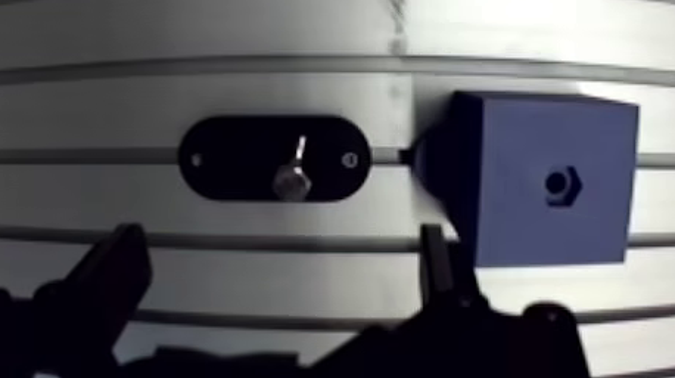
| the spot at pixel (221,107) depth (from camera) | 12 inches. |
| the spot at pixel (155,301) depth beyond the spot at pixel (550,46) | 2 inches. |
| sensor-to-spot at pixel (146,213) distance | 13 inches. |
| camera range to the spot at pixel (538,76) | 12 inches. |
